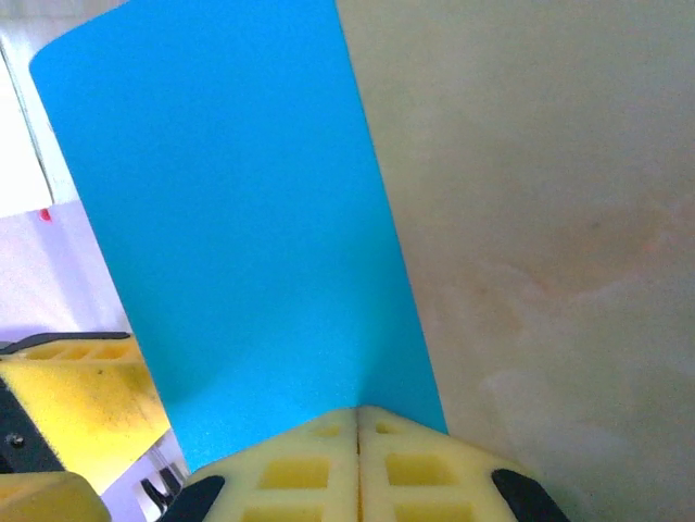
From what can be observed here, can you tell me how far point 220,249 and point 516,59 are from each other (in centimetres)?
6.6

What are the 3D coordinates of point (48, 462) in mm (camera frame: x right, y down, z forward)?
(-100, 66, 138)

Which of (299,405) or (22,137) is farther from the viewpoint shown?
(22,137)

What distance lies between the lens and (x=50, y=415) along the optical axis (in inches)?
5.26

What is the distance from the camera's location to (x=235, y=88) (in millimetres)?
76

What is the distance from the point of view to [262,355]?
9.4cm

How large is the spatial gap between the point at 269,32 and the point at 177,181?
0.116 ft

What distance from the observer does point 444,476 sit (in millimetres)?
71

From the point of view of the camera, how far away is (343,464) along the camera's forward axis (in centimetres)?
6.7

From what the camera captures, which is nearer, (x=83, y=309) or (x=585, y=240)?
(x=585, y=240)

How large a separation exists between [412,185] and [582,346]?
31mm

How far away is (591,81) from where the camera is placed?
1.58 inches

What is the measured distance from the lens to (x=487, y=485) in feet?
0.20

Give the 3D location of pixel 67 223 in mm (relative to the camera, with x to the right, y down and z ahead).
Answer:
(-293, -40, 434)

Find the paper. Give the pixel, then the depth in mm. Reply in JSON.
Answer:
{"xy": [239, 218], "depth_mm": 85}

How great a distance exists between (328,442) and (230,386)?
36 millimetres

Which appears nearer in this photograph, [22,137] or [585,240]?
[585,240]

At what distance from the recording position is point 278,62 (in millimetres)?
71
